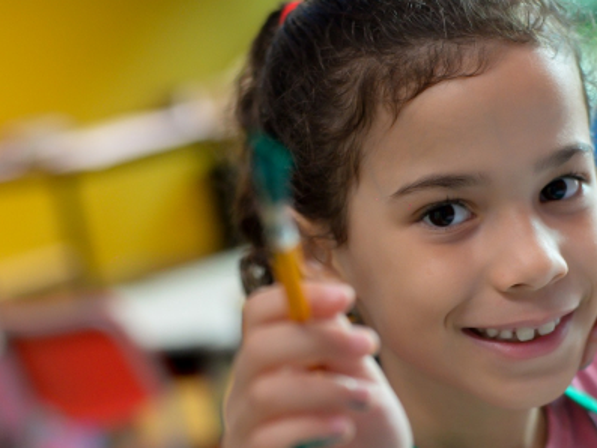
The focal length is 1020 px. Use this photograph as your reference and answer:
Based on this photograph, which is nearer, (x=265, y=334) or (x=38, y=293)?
(x=265, y=334)

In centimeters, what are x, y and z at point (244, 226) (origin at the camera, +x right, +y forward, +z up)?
(-3, 63, 0)

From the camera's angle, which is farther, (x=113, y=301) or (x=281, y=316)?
(x=113, y=301)

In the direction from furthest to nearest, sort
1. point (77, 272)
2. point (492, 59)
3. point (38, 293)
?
point (38, 293) > point (77, 272) > point (492, 59)

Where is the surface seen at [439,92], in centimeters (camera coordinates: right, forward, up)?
(7, 51, 7)

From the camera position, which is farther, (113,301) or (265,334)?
(113,301)

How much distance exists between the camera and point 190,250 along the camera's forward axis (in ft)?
15.7

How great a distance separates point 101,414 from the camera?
2.32 metres

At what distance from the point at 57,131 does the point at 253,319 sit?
3.70m

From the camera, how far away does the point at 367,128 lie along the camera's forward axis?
21.5 inches

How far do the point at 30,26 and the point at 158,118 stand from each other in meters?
2.39

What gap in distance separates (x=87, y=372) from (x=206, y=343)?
357mm

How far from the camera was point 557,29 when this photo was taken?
0.58 metres

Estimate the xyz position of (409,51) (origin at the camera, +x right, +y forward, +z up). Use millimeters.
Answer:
(60, 545, 92)

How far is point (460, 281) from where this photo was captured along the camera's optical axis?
0.51 meters

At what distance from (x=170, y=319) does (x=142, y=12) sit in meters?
3.30

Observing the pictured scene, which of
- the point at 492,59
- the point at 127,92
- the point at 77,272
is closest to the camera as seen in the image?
the point at 492,59

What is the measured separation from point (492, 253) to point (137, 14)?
5.34 m

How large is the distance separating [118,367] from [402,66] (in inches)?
70.2

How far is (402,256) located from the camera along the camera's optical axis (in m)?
0.53

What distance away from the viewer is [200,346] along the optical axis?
99.6 inches

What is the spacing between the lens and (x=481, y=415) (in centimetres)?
63

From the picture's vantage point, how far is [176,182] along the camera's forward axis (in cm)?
509
